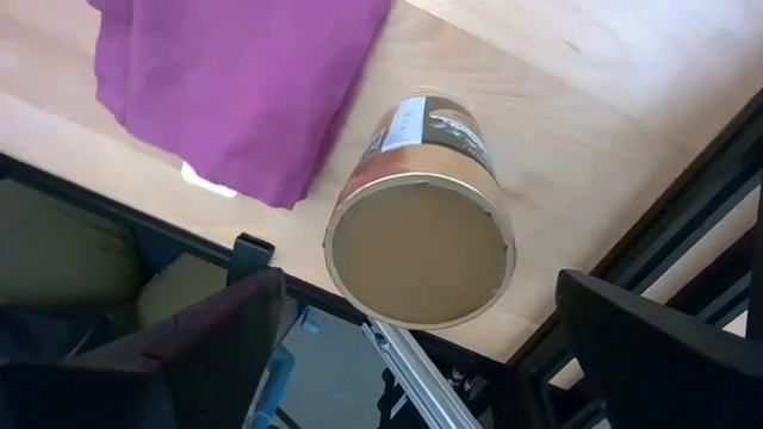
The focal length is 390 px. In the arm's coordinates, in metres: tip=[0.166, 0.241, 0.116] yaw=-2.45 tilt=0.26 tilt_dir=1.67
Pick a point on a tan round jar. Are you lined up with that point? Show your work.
Tan round jar: pixel (420, 243)
Where the gripper would land: (423, 258)
Offset right in the picture ≈ -0.001 m
Offset up in the picture ≈ 0.005 m
Picture right, in the arm's axes = (cos(yaw), sin(yaw)) = (cos(-2.45), sin(-2.45)) = (-0.770, -0.638)
Picture up, in the arm's axes = (-sin(yaw), cos(yaw)) = (0.638, -0.770)
Move = offset right · picture right + offset up · picture up = -0.001 · (-0.770, -0.638) + 0.005 · (0.638, -0.770) = (0.004, -0.003) m
New position = tip + move = (0.166, 0.241) + (0.004, -0.003) = (0.170, 0.238) m
Length of the move = √(0.004² + (-0.003)²) = 0.005 m
Lined up (within 0.02 m)? 0.005 < 0.02, so yes
